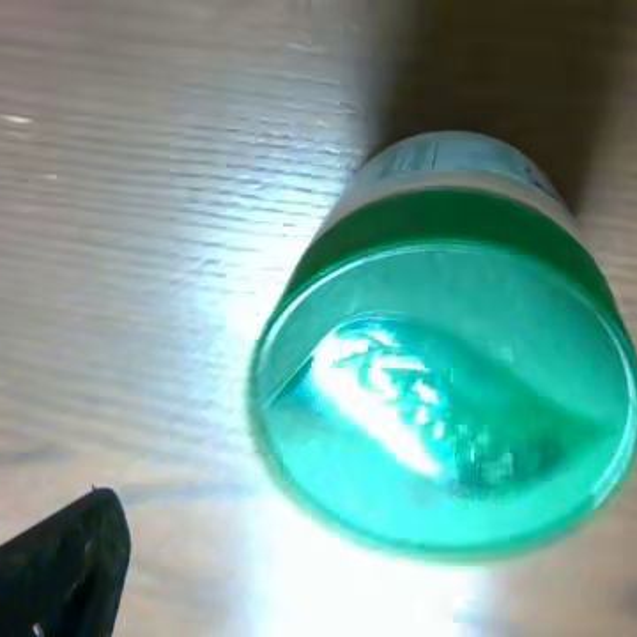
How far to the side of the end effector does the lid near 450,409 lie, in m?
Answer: Roughly 0.010 m right.
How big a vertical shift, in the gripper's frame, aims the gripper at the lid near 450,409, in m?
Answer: Offset is 0.017 m up.
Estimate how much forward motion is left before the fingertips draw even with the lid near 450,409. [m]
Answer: Around 0.009 m forward.
